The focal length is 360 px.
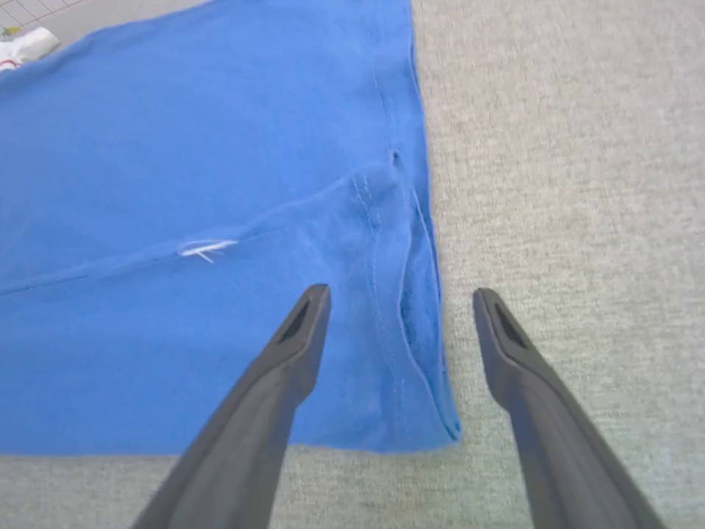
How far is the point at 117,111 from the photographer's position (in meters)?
0.221

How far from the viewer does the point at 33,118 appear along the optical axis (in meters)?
0.247

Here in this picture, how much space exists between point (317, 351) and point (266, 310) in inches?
2.34

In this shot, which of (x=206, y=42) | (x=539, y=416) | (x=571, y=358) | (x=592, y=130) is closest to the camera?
(x=539, y=416)

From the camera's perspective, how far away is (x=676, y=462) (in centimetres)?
9.4

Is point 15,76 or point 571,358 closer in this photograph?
point 571,358

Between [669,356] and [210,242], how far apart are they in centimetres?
17.6

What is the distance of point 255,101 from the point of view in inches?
7.42

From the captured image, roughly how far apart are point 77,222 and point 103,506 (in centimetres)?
13.4

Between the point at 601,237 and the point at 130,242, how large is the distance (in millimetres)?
202

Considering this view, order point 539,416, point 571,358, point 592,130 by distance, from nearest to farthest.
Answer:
point 539,416 → point 571,358 → point 592,130

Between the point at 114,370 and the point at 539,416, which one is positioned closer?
the point at 539,416

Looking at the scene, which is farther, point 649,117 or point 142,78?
point 142,78

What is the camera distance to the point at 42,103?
0.823ft

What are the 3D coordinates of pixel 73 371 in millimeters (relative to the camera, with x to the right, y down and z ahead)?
(-121, 47, 167)

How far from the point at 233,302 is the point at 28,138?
0.202 m

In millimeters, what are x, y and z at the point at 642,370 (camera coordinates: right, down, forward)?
(90, 33, 103)

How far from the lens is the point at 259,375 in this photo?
0.258 feet

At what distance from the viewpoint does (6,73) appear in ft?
0.920

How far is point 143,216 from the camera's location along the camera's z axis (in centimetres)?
18.5

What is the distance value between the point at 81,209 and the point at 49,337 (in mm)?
68

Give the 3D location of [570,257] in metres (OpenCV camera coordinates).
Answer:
(0.076, -0.002, 0.119)

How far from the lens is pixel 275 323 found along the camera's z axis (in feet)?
0.473
